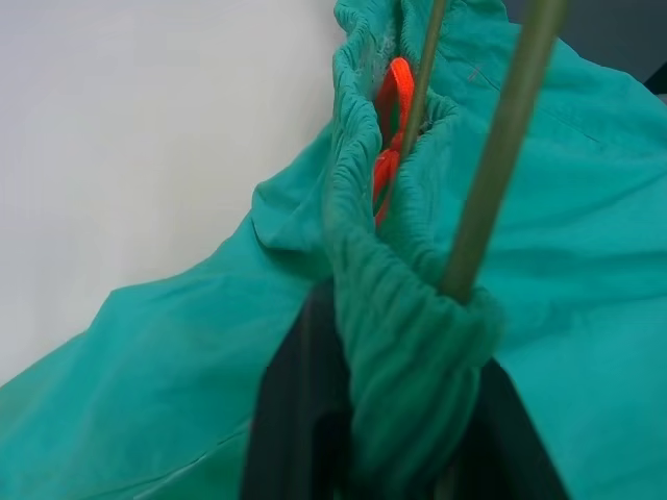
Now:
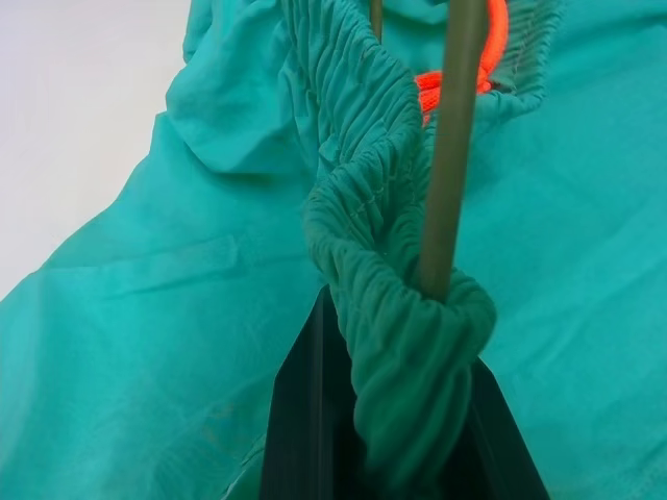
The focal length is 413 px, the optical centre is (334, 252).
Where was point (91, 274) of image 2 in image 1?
[146, 289]
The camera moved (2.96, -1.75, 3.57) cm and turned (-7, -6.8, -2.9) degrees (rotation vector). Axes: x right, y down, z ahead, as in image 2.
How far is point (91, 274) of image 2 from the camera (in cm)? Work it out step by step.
In image 1: (146, 289)
Lens distortion: small
Without the rotation = (146, 289) rotated by (7, 6.8, 2.9) degrees = (202, 230)
Disparity in x = 202 - 91 = 111 px
Pixels from centre = 202 - 334 = -132 px
Depth = (focal length * move right - pixels from centre * move ahead) / disparity = (413 * 2.96 - (-132) * 3.57) / 111 = (1222.48 - (-471.24)) / 111 = 1693.72 / 111 = 15.3 cm
